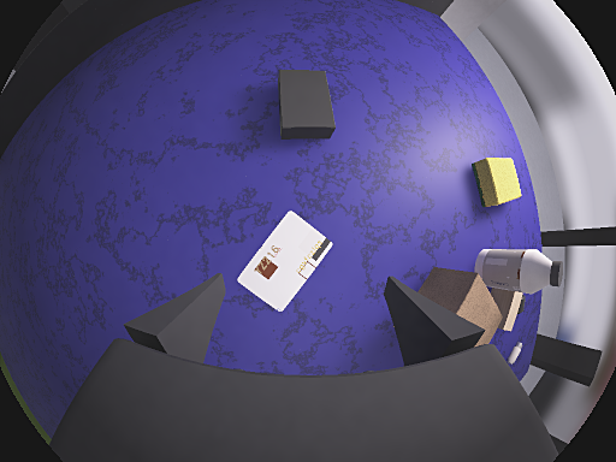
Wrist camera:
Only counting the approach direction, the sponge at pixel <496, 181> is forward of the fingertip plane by 131 mm.
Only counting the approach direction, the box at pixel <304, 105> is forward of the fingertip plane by 121 mm.
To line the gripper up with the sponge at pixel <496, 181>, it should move 278 mm to the right and 60 mm up.
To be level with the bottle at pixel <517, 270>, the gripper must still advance 38 mm.
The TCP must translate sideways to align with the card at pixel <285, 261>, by 19 mm to the left.
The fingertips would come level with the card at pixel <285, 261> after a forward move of 80 mm.
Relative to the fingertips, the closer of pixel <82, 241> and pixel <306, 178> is pixel <306, 178>.
